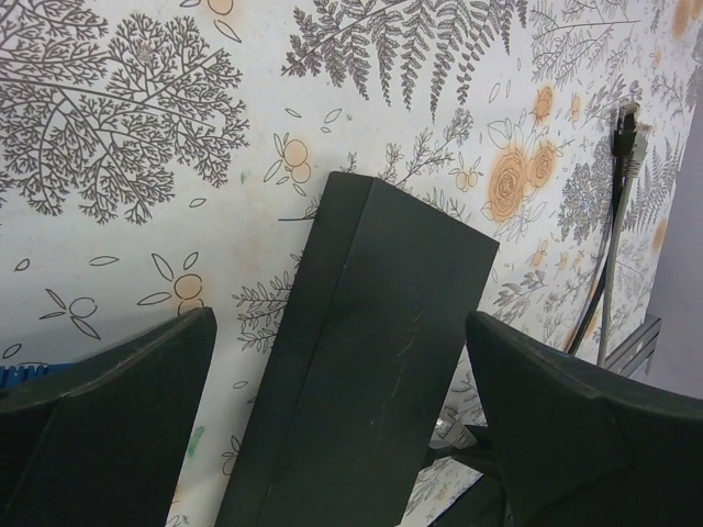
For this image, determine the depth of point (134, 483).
Point (134, 483) lies at roughly 0.095 meters from the camera.
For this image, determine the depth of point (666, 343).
Point (666, 343) lies at roughly 0.601 meters from the camera.
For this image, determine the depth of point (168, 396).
Point (168, 396) lies at roughly 0.112 meters from the camera.
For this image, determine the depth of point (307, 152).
Point (307, 152) lies at roughly 0.161 meters from the camera.
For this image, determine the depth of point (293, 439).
Point (293, 439) lies at roughly 0.159 meters from the camera.
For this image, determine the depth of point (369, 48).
Point (369, 48) lies at roughly 0.167 meters from the camera.
